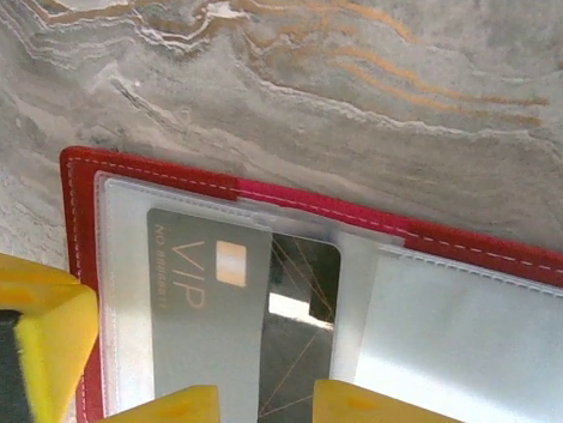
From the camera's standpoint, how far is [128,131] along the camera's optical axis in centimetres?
13.0

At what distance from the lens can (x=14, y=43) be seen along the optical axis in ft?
0.46

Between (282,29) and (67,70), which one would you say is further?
(67,70)

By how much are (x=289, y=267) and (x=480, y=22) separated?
0.212ft

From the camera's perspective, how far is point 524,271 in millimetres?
94

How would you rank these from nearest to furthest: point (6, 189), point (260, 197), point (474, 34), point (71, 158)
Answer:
point (474, 34) → point (260, 197) → point (71, 158) → point (6, 189)

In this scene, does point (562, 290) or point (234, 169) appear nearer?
point (562, 290)

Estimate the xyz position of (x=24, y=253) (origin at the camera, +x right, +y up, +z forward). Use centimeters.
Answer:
(-9.4, -1.5, 16.7)

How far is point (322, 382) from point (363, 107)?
0.187ft

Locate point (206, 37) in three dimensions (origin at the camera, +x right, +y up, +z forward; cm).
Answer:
(-1.8, 4.2, 11.2)

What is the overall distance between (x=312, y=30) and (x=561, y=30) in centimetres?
4.6

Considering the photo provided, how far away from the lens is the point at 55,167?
14.7 cm

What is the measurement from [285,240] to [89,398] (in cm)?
10.2

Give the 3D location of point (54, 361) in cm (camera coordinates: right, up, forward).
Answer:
(-5.4, -3.5, 10.7)

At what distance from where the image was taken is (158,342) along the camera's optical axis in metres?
0.14

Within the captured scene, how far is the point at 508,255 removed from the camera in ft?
0.31

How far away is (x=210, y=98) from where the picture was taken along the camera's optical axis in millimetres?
116

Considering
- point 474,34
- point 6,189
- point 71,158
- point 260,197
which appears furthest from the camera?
point 6,189

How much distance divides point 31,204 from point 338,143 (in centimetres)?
11.2

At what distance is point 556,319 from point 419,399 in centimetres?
3.4

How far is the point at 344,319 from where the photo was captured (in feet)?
0.36

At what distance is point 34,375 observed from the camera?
101 mm

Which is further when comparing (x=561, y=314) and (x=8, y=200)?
(x=8, y=200)
